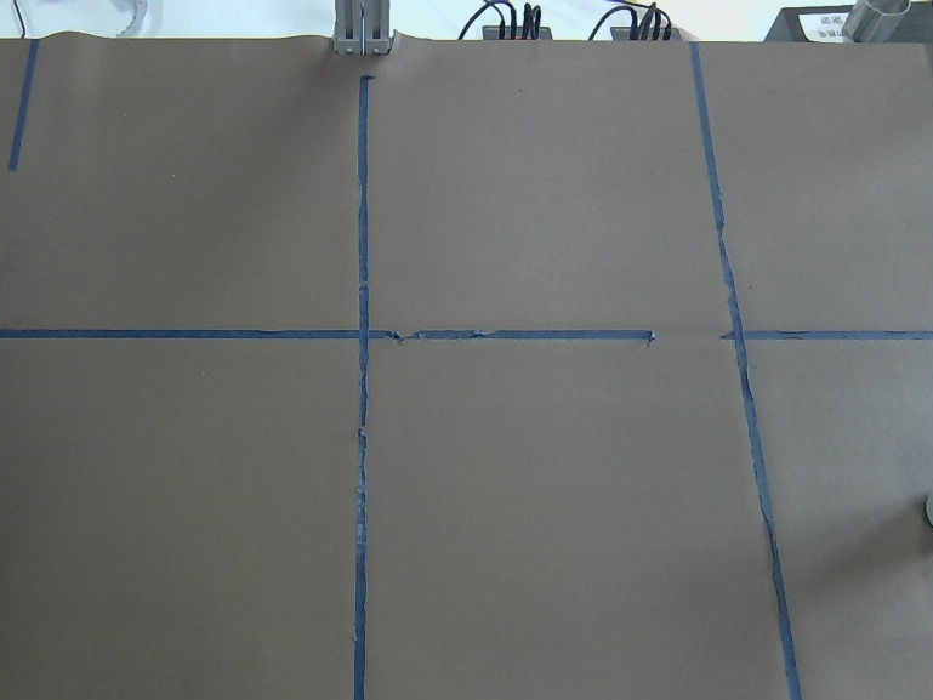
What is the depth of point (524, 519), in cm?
82.7
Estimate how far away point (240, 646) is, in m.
0.785
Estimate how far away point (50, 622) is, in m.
0.790
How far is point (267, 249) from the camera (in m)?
0.934
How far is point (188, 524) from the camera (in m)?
0.824
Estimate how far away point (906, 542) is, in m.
0.824
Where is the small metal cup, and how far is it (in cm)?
(864, 23), 107.7 cm
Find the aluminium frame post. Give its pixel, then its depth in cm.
(360, 27), 99.0 cm
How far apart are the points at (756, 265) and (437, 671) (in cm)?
56.2
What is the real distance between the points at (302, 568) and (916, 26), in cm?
104.3
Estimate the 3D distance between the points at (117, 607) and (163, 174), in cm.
49.5
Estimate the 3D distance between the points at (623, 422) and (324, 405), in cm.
30.4
